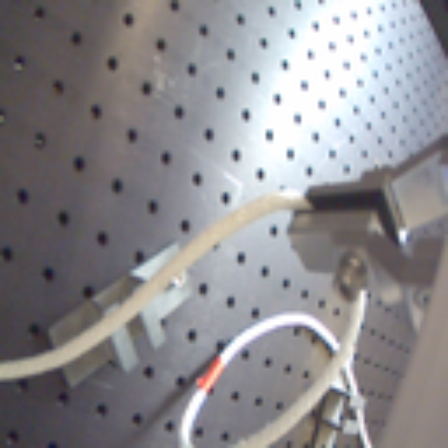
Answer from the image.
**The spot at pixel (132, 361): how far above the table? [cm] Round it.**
3 cm.

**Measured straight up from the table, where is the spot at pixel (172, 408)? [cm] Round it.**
0 cm.

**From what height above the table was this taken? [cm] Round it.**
21 cm.

